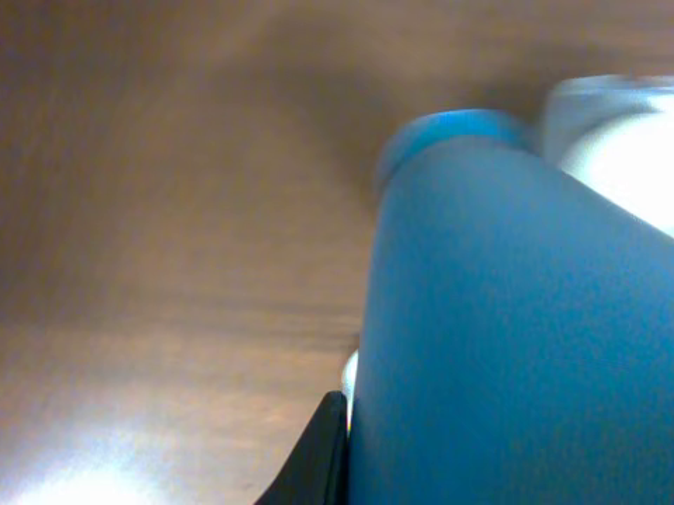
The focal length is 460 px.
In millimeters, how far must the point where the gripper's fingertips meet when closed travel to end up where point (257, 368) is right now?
362

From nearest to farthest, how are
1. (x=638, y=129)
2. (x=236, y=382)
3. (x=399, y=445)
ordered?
1. (x=399, y=445)
2. (x=638, y=129)
3. (x=236, y=382)

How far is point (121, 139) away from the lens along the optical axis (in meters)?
0.455

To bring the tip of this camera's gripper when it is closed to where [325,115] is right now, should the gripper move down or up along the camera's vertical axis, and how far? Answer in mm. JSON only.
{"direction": "up", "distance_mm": 167}

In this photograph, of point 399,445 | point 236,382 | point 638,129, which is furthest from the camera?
point 236,382

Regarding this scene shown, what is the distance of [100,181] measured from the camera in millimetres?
454

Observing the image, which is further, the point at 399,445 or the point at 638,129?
the point at 638,129

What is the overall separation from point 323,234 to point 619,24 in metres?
0.363

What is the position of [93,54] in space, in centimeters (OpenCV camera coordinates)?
(-24.0, -19.6, 46.0)

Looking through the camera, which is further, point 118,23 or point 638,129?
point 118,23

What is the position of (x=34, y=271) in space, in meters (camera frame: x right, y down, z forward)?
(-0.292, 0.019, 0.453)

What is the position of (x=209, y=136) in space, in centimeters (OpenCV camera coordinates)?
(-12.3, -11.3, 45.1)

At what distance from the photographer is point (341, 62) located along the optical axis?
44.8 cm

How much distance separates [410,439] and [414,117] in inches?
16.28

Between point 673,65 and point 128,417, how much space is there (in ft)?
2.084

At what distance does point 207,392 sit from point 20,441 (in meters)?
0.184

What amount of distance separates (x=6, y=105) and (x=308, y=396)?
0.410 meters

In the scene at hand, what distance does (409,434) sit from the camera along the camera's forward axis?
68 mm

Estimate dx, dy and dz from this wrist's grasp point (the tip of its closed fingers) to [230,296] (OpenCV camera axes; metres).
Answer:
(-0.105, 0.009, 0.349)

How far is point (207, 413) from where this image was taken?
0.440m

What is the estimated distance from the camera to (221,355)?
1.449 feet

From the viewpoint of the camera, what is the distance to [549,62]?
1.439 ft

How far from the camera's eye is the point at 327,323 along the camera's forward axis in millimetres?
438

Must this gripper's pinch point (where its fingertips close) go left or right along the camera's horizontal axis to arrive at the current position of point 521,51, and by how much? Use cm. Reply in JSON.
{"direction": "right", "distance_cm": 17.9}

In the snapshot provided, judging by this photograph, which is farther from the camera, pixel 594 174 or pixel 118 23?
pixel 118 23

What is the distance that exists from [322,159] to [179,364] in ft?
0.788

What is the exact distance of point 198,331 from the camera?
44.4 centimetres
